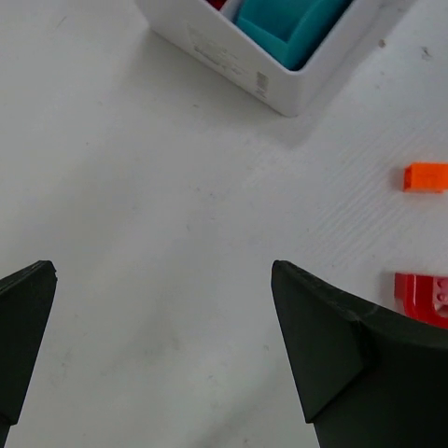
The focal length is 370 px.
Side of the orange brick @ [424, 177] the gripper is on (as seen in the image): left
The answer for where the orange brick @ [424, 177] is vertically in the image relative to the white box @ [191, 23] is down.
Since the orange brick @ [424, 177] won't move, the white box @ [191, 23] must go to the right in the image to meet it.
